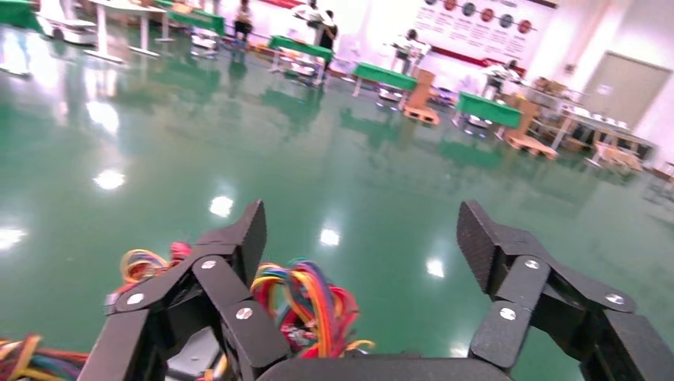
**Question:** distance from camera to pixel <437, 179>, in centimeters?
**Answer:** Roughly 298.1 centimeters.

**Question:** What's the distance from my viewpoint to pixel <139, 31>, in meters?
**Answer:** Roughly 4.803 meters from the viewpoint.

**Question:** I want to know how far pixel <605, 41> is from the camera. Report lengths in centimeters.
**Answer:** That's 500.0 centimeters.

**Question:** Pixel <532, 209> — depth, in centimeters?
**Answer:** Its depth is about 292.8 centimeters.

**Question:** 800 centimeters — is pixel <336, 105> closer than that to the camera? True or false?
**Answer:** true

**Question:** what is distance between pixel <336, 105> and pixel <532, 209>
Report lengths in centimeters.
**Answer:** Straight line: 236.9 centimeters.

